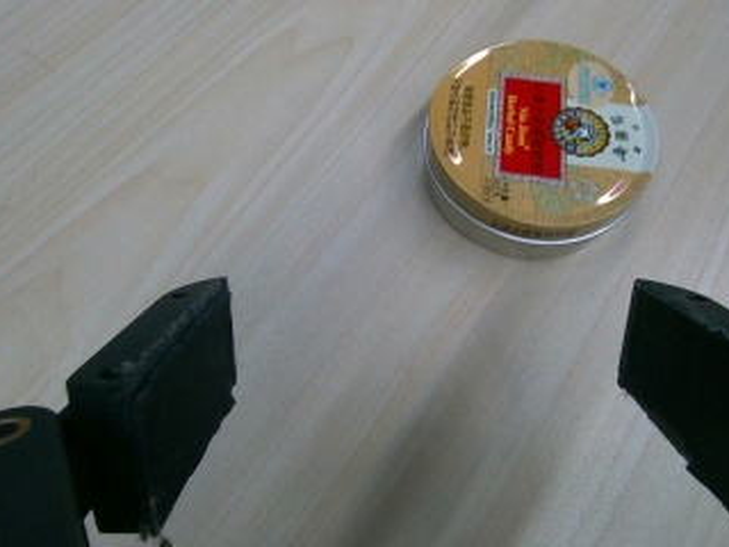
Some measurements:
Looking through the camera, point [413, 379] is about 14.6 centimetres away.
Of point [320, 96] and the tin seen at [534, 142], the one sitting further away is point [320, 96].
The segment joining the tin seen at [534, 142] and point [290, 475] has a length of 12.0 centimetres.
